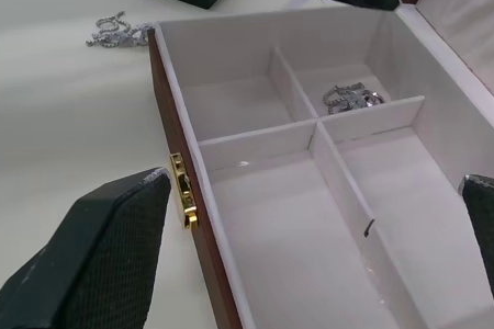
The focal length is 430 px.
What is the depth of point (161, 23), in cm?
25.3
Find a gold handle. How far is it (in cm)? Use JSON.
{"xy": [187, 206], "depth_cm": 18.8}
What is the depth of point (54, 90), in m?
0.281
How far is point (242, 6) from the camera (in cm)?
37.6
